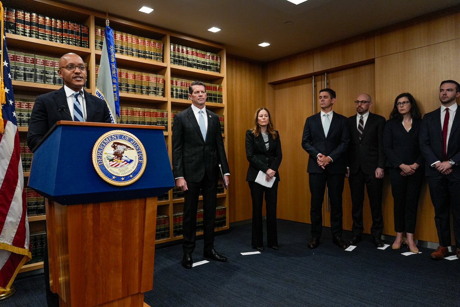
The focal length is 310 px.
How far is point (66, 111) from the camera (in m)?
1.736
